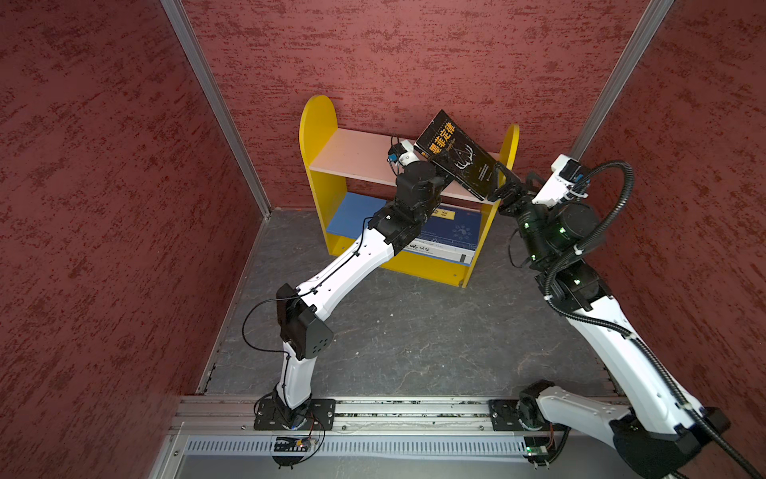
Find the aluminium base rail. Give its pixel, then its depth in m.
(409, 428), 0.743 m
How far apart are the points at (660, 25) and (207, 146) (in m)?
1.298
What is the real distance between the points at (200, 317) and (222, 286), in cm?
13.6
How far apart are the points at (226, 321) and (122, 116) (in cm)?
64.7
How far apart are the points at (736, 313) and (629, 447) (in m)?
0.385
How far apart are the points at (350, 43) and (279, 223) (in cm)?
72.4
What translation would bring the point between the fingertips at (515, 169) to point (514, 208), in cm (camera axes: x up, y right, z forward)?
-8.7, -2.4, -5.2
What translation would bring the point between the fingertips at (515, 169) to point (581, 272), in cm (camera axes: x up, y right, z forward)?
-19.8, 5.5, -12.4
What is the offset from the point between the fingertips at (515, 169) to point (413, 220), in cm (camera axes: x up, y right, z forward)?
-10.8, -21.2, -3.2
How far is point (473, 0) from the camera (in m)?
0.721
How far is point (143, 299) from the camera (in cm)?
65.4
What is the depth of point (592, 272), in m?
0.472
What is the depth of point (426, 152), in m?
0.668
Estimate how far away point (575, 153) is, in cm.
104.7
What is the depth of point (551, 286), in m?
0.465
